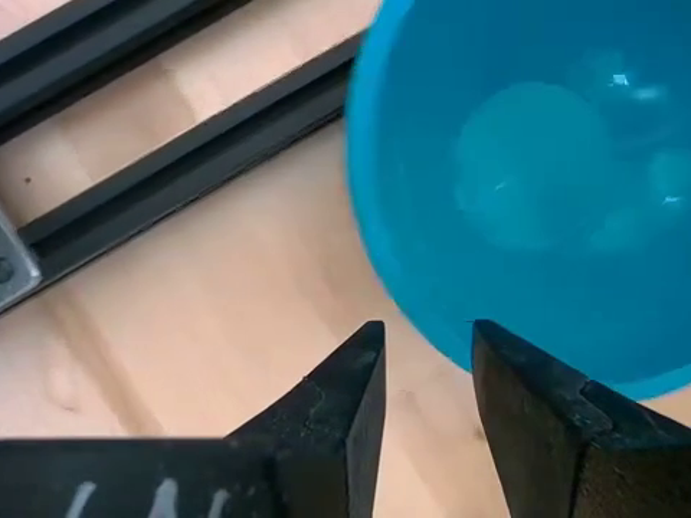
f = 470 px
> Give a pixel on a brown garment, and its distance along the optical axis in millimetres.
brown garment not found
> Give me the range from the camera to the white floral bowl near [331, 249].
not visible
